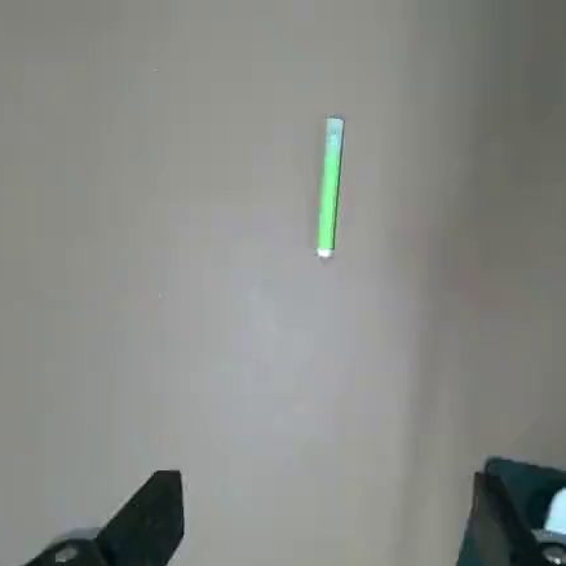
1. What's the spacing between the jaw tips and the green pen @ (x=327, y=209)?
383 mm
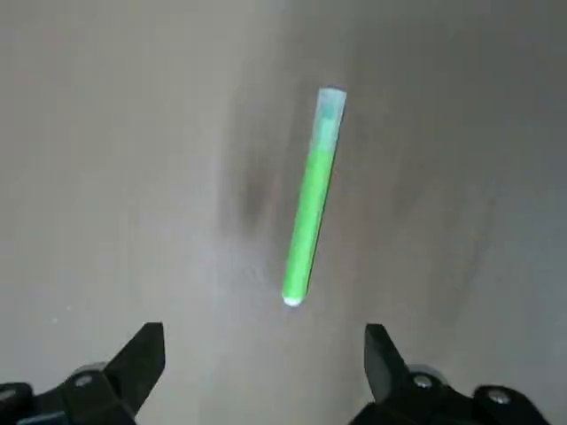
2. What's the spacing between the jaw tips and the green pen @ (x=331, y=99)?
126 mm
